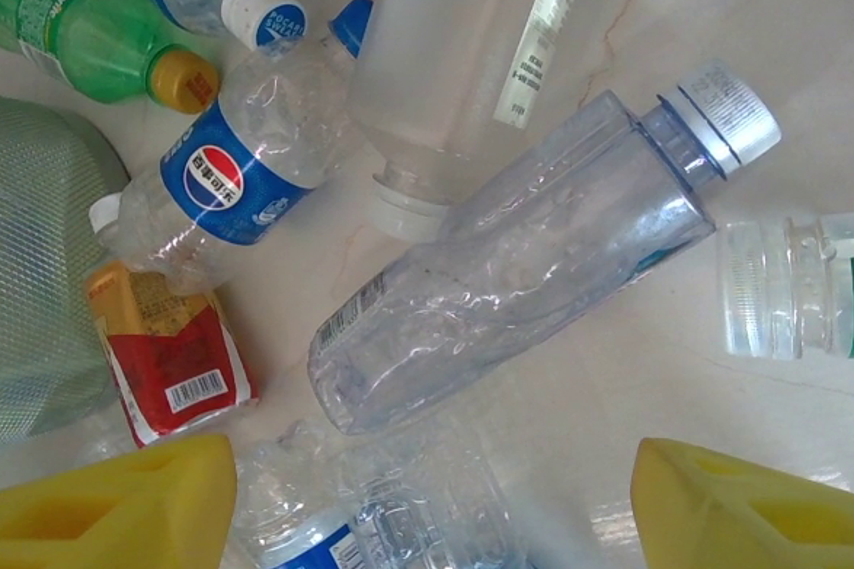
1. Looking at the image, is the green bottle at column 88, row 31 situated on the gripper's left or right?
Left
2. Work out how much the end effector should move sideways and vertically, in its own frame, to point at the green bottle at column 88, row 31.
Left 17.0 centimetres; up 4.8 centimetres
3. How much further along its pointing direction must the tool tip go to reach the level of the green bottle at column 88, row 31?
22.8 centimetres
